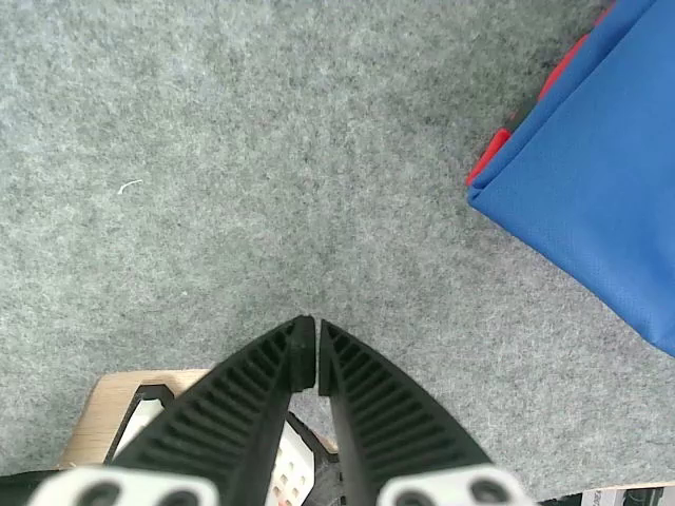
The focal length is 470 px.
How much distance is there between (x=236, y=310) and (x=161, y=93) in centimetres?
10.4

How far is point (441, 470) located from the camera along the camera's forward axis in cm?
8.1

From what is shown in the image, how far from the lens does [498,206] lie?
0.628 feet

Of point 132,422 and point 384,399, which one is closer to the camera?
point 384,399

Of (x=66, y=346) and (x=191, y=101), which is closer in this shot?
(x=191, y=101)

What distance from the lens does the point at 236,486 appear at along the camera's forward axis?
0.253ft

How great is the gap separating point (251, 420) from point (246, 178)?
0.140 meters

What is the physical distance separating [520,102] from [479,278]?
83mm

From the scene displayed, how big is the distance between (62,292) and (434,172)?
0.604 feet

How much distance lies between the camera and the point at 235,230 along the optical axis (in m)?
0.221

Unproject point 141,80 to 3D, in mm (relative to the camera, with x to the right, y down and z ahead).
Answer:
(-86, -72, 199)

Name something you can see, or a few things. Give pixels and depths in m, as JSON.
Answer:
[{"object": "blue garment", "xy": [601, 170], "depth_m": 0.186}]

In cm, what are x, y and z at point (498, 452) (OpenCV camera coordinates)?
(8.2, 10.9, 26.2)

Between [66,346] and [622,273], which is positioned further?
[66,346]

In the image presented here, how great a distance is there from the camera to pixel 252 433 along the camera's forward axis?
3.52 inches

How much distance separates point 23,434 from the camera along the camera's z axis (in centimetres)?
25.1

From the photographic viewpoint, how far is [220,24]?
0.636 ft

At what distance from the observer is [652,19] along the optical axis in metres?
0.177
